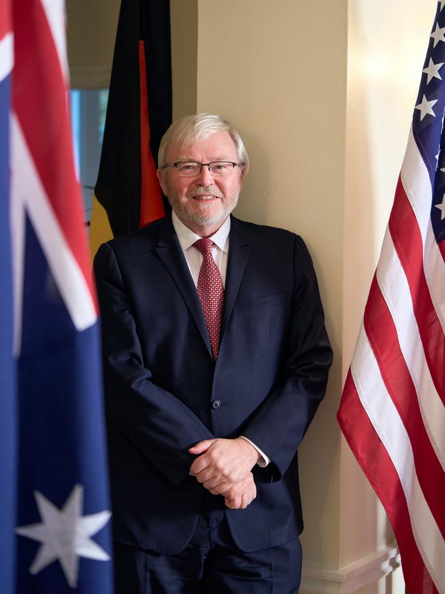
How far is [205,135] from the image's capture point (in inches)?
94.5

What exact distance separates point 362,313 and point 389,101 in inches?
28.0

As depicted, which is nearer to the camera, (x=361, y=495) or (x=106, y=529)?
(x=106, y=529)

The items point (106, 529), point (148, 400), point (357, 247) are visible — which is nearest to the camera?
point (106, 529)

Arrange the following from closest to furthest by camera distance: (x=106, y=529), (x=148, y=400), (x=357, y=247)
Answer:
(x=106, y=529) → (x=148, y=400) → (x=357, y=247)

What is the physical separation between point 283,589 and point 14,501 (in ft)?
5.11

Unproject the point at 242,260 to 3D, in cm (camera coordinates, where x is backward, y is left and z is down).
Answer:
(-239, -6, -11)

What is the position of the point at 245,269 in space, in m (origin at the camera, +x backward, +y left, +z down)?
(-2.39, -0.07, -0.08)

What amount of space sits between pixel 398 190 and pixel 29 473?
1.69 metres

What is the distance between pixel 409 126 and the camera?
2785 millimetres

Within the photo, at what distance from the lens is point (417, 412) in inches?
93.0

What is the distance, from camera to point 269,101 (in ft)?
8.61

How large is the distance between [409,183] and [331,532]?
1076 mm

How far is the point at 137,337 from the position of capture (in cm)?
229

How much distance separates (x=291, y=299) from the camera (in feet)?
7.91

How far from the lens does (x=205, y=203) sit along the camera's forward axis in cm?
237

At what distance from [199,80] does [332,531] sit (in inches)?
60.1

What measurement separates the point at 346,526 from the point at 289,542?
0.96 ft

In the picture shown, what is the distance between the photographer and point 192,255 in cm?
240

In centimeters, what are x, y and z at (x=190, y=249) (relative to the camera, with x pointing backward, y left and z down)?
(-240, 9, -14)

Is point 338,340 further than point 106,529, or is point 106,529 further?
point 338,340

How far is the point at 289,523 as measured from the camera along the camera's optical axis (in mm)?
2295

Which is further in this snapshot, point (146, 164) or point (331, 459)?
point (146, 164)
